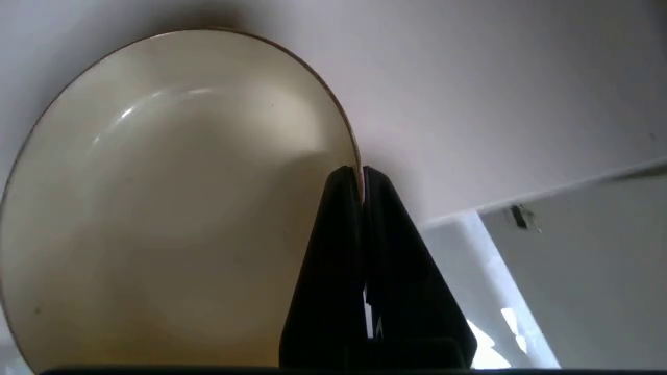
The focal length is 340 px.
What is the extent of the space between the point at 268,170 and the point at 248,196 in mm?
17

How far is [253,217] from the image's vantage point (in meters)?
0.168

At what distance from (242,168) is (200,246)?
0.144 feet

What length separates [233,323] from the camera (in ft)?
0.511

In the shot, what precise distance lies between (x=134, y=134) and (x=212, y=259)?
0.244 ft

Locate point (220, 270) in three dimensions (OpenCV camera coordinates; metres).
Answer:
(-0.054, 0.040, 0.165)

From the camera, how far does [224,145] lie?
172 millimetres

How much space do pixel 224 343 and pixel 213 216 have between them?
0.197 feet

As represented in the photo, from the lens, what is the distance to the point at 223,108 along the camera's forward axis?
0.170 m

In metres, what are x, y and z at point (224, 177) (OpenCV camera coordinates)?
(-0.054, -0.005, 0.172)

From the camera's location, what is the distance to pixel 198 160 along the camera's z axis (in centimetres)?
17.2

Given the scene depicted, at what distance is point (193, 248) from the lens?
0.551ft

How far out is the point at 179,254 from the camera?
0.167 metres

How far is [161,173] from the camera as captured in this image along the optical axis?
172mm

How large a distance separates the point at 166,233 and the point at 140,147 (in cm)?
4.6

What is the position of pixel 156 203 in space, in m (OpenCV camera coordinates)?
(-0.089, 0.008, 0.171)

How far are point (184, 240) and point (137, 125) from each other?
0.063 meters

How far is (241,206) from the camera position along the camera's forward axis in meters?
0.170
